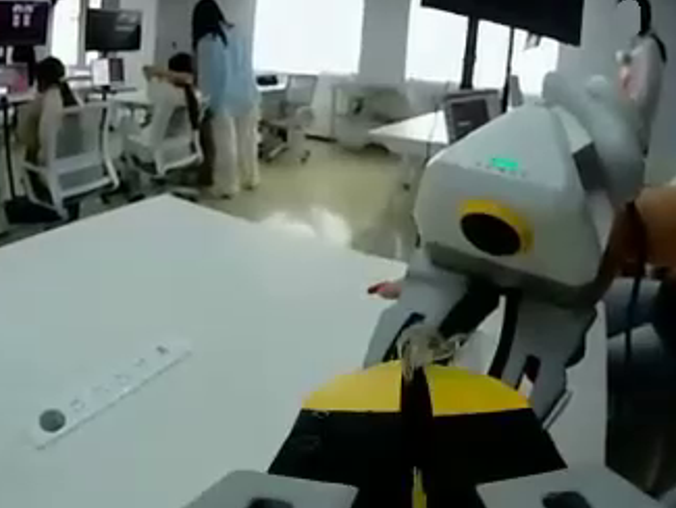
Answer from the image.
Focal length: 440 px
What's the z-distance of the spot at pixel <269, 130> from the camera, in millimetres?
4764 millimetres.
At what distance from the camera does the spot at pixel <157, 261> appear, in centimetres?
88.1 centimetres.
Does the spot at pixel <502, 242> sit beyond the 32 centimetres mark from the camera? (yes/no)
No.
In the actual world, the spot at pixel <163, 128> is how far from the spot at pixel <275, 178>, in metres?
1.497 metres.
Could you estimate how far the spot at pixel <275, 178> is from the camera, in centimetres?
417.4 centimetres.
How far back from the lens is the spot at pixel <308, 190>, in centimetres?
385.0 centimetres.
